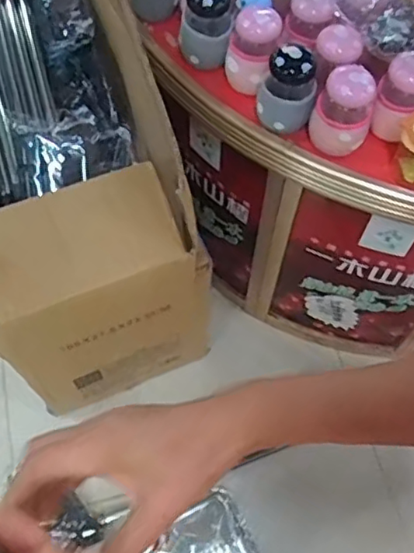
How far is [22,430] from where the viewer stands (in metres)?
1.47

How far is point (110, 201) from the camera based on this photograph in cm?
83.9

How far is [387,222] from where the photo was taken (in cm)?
101.7

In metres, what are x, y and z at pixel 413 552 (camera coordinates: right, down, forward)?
(0.451, 0.600, 1.323)

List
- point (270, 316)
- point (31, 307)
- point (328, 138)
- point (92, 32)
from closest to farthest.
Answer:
point (31, 307)
point (328, 138)
point (92, 32)
point (270, 316)

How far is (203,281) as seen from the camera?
1.08 metres

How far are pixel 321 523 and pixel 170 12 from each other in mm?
1095

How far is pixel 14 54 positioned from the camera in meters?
1.10

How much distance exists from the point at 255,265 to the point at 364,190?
478 mm

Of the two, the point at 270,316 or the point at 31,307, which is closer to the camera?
the point at 31,307

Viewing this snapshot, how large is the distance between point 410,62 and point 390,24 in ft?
0.26

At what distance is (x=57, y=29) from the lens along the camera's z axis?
1.10 m

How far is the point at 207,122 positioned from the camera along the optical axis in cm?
101.2

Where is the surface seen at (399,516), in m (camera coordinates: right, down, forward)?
(0.426, 0.528, 1.336)

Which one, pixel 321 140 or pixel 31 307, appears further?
pixel 321 140

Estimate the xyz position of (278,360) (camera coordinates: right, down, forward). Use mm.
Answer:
(187, 217, 1567)

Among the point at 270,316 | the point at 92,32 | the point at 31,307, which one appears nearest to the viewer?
the point at 31,307

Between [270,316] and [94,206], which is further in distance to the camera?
[270,316]

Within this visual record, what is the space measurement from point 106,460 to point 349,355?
1.24 m

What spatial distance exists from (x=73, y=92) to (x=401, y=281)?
734mm

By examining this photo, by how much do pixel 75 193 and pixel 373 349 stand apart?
0.93m

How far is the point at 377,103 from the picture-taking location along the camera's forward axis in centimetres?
90.1

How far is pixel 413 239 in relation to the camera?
1028 millimetres
